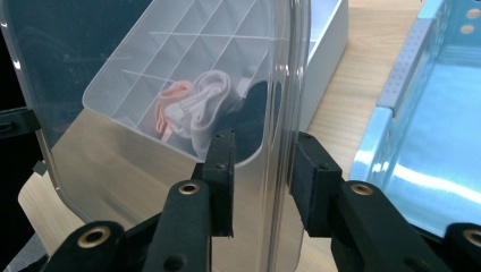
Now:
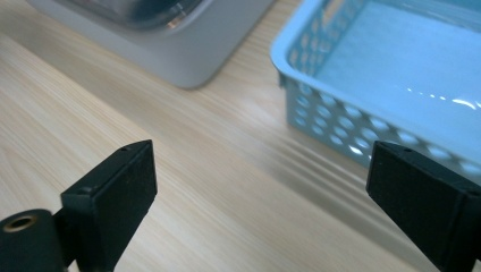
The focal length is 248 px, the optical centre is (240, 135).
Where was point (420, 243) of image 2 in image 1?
on the gripper
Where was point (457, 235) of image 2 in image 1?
on the gripper
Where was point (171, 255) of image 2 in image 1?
out of view
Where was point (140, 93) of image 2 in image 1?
hidden
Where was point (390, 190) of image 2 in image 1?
on the gripper
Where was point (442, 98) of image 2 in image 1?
out of view
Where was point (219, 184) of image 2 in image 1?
out of view
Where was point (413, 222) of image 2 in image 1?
on the gripper
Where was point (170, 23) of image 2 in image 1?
[244, 156]
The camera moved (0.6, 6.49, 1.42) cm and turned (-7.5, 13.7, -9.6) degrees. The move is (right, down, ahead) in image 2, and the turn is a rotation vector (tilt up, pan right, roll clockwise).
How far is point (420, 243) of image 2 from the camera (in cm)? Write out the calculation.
In image 1: it moves with the camera, so can't triangulate
Depth by eye: about 7.4 cm
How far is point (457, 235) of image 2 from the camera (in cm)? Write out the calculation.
In image 1: it moves with the camera, so can't triangulate
Depth by eye: about 6.3 cm
